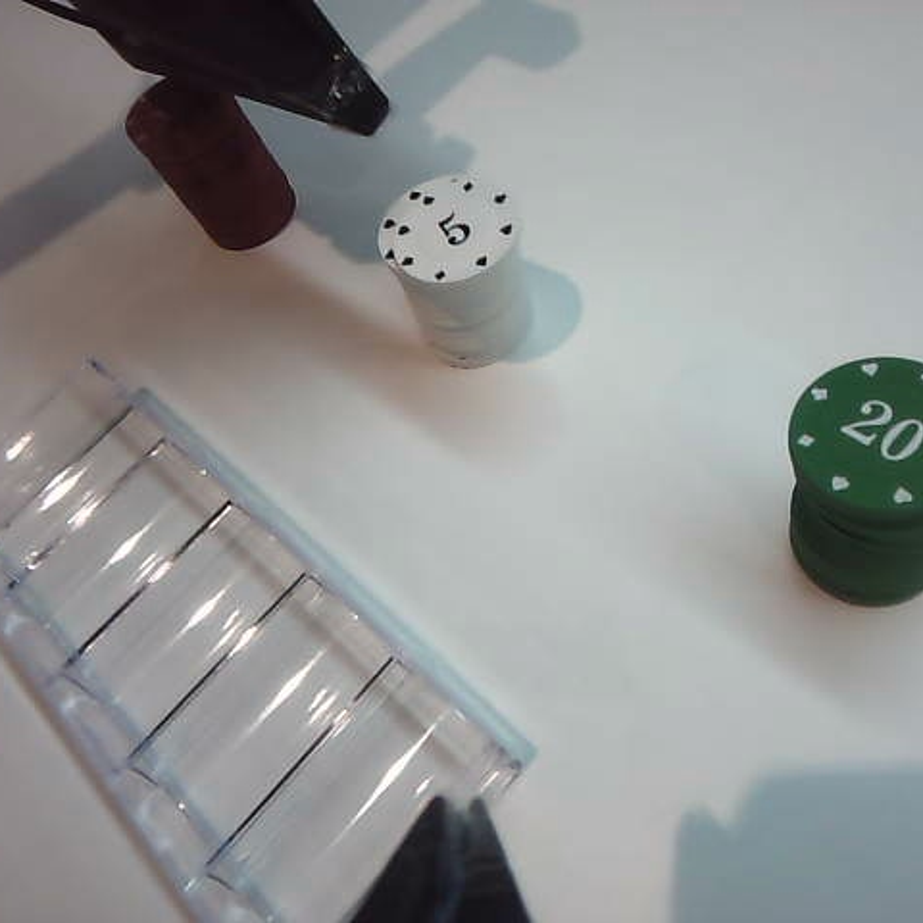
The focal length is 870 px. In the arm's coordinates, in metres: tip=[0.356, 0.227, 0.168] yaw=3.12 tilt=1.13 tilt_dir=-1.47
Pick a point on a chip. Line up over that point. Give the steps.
Chip: at (449, 227)
Spot straight below the gripper: (636, 917)
Offset right in the image ≈ -0.041 m
Offset up in the image ≈ 0.175 m
Image right, in the arm's axes = (cos(yaw), sin(yaw)) = (cos(3.12), sin(3.12)) = (-1.000, 0.022)
Image up, in the arm's axes = (-sin(yaw), cos(yaw)) = (-0.022, -1.000)
Move = offset right × image right + offset up × image up = -0.041 × (-1.000, 0.022) + 0.175 × (-0.022, -1.000) = (0.037, -0.176) m
New position = tip + move = (0.356, 0.227) + (0.037, -0.176) = (0.393, 0.051) m
Distance to move = √(0.037² + (-0.176)²) = 0.180 m
Lined up already (within 0.02 m)? 0.180 ≥ 0.02, so no
